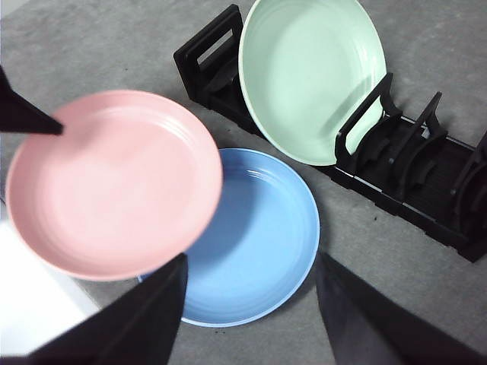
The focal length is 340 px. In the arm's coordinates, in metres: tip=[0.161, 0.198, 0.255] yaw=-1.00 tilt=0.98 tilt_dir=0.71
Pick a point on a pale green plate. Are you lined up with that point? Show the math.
Pale green plate: at (312, 61)
Spot straight below the gripper: (297, 356)
Gap right in the picture ≈ 0.043 m
Gap up in the picture ≈ 0.290 m
Picture right, in the arm's axes = (cos(yaw), sin(yaw)) = (cos(-1.00), sin(-1.00)) = (0.540, -0.841)
Picture up, in the arm's axes = (-sin(yaw), cos(yaw)) = (0.841, 0.540)
Move = gap right · picture right + gap up · picture up = 0.043 · (0.540, -0.841) + 0.290 · (0.841, 0.540) = (0.267, 0.120) m
Target = tip + move = (0.161, 0.198) + (0.267, 0.120) = (0.428, 0.318) m
Length of the move = √(0.267² + 0.120²) = 0.293 m
Lined up (within 0.02 m)? 0.293 ≥ 0.02, so no
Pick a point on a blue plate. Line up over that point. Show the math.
Blue plate: at (253, 258)
Spot straight below the gripper: (297, 356)
Gap right in the picture ≈ -0.039 m
Gap up in the picture ≈ 0.091 m
Picture right, in the arm's axes = (cos(yaw), sin(yaw)) = (cos(-1.00), sin(-1.00)) = (0.540, -0.841)
Picture up, in the arm's axes = (-sin(yaw), cos(yaw)) = (0.841, 0.540)
Move = gap right · picture right + gap up · picture up = -0.039 · (0.540, -0.841) + 0.091 · (0.841, 0.540) = (0.055, 0.082) m
Target = tip + move = (0.161, 0.198) + (0.055, 0.082) = (0.216, 0.280) m
Length of the move = √(0.055² + 0.082²) = 0.099 m
Lined up before moving (within 0.02 m)? 0.099 ≥ 0.02, so no
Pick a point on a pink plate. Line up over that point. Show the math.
Pink plate: at (110, 197)
Spot straight below the gripper: (297, 356)
Gap right in the picture ≈ -0.168 m
Gap up in the picture ≈ 0.132 m
Picture right, in the arm's axes = (cos(yaw), sin(yaw)) = (cos(-1.00), sin(-1.00)) = (0.540, -0.841)
Picture up, in the arm's axes = (-sin(yaw), cos(yaw)) = (0.841, 0.540)
Move = gap right · picture right + gap up · picture up = -0.168 · (0.540, -0.841) + 0.132 · (0.841, 0.540) = (0.020, 0.213) m
Target = tip + move = (0.161, 0.198) + (0.020, 0.213) = (0.181, 0.411) m
Length of the move = √(0.020² + 0.213²) = 0.214 m
Lined up before moving (within 0.02 m)? 0.214 ≥ 0.02, so no
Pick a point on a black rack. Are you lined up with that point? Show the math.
Black rack: at (424, 176)
Spot straight below the gripper: (297, 356)
Gap right in the picture ≈ 0.150 m
Gap up in the picture ≈ 0.170 m
Picture right, in the arm's axes = (cos(yaw), sin(yaw)) = (cos(-1.00), sin(-1.00)) = (0.540, -0.841)
Picture up, in the arm's axes = (-sin(yaw), cos(yaw)) = (0.841, 0.540)
Move = gap right · picture right + gap up · picture up = 0.150 · (0.540, -0.841) + 0.170 · (0.841, 0.540) = (0.224, -0.034) m
Target = tip + move = (0.161, 0.198) + (0.224, -0.034) = (0.385, 0.164) m
Length of the move = √(0.224² + (-0.034)²) = 0.227 m
Lined up (within 0.02 m)? 0.227 ≥ 0.02, so no
